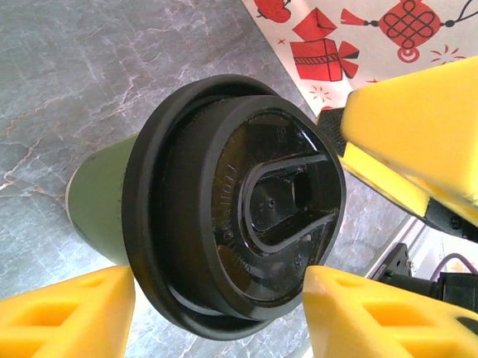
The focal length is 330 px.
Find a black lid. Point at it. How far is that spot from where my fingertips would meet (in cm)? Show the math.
Where the fingertips would meet: at (218, 280), depth ≈ 9.4 cm
Black lid: at (233, 190), depth ≈ 9.6 cm
Forward = object depth − fingertip depth = 9.6 − 9.4 = 0.2 cm
Right of the fingertips ≈ 0.5 cm
Down from the fingertips ≈ -2.6 cm
Distance = √(forward² + right² + down²) = √(0.2² + 0.5² + (-2.6)²) = 2.7 cm
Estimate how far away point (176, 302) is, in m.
0.091
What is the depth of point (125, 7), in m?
0.215
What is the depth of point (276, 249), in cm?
10.8
